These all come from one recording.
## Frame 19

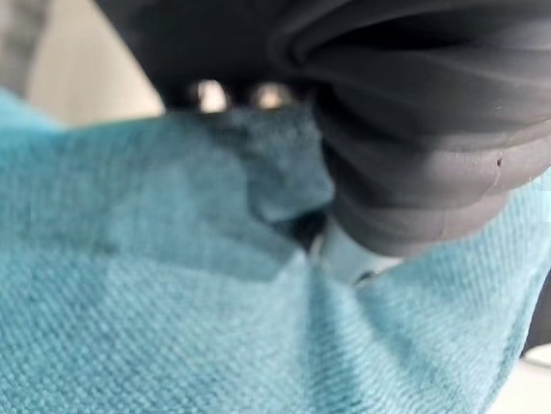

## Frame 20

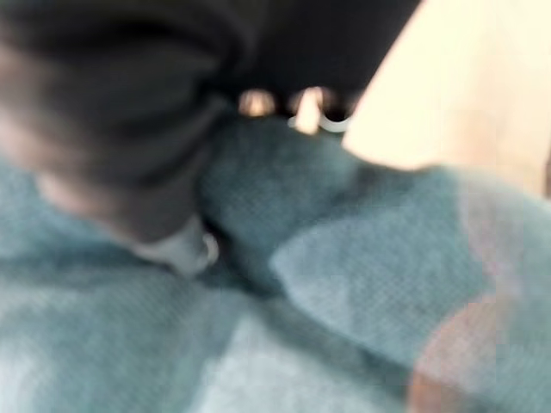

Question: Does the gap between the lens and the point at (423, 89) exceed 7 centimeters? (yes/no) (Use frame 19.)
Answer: No

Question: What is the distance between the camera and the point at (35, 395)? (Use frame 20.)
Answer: Roughly 6.8 centimeters

